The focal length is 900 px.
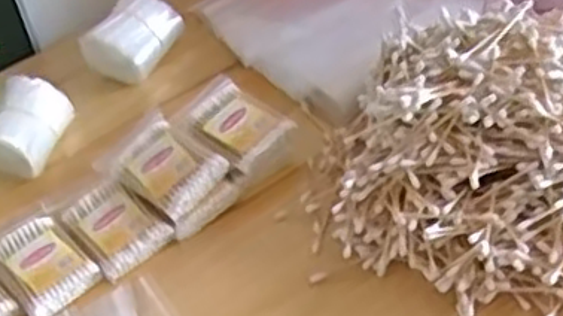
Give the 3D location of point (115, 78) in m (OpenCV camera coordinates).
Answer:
(-0.140, -0.067, 0.772)

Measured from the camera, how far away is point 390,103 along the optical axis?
61.8cm

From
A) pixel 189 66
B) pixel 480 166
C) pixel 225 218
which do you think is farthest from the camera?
pixel 189 66

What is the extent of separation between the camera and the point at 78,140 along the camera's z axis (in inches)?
29.83

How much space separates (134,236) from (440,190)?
0.719ft

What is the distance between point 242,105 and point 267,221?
97 mm

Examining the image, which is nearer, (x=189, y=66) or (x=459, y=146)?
(x=459, y=146)

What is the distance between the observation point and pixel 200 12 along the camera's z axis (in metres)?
0.83

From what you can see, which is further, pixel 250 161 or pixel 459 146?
pixel 250 161

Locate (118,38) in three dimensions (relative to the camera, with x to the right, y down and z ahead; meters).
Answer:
(-0.135, -0.099, 0.760)

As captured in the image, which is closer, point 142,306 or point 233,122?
point 142,306

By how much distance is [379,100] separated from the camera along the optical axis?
0.63 m

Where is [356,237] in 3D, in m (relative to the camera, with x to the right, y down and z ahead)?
(0.052, 0.055, 0.619)

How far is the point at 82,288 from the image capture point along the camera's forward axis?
63.0 cm

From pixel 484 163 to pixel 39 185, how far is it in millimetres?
352

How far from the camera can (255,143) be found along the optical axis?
2.212 ft

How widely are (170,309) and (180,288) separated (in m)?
0.02

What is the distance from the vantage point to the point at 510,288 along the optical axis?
59.0cm

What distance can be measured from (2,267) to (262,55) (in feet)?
0.88

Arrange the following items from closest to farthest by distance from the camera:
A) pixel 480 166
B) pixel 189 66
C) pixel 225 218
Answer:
pixel 480 166, pixel 225 218, pixel 189 66

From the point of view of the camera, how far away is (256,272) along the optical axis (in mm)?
630

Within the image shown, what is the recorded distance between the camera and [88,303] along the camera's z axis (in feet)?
2.04
